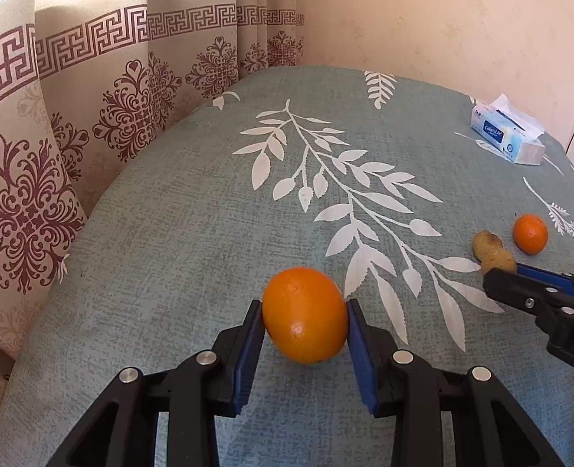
From the viewpoint of this photo, the orange seen at x=304, y=315 is 3.9 inches away.
From the viewpoint of this photo, the leaf-patterned cloth seen at x=203, y=213 is 7.9 inches away.
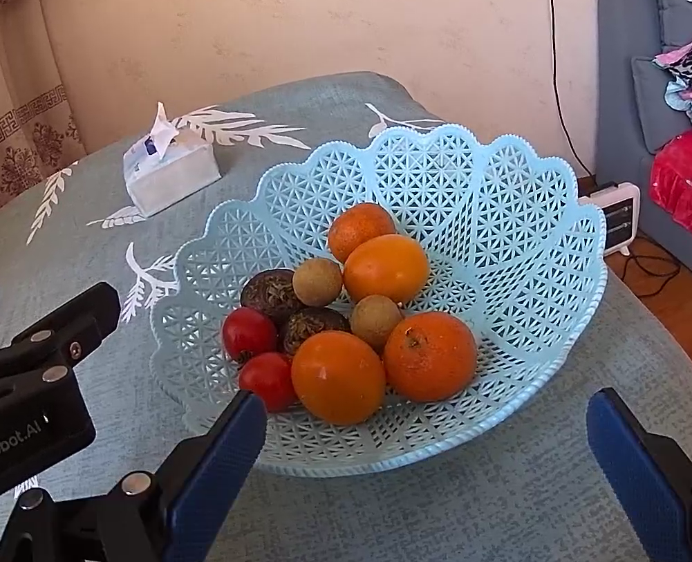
From the viewpoint of this photo, the fruit basket seen at x=497, y=213 is 8.8 inches away.
From the viewpoint of this photo, the spot at x=554, y=495 is 5.1 inches away.
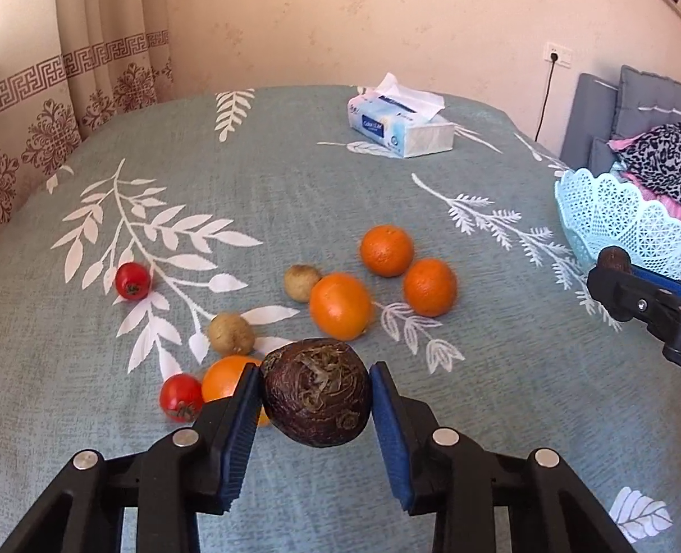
From the viewpoint of this photo, the tablecloth seen at x=264, y=181 is 13.5 inches away.
From the viewpoint of this photo, the dark brown fruit seen at x=315, y=398 is 4.1 inches away.
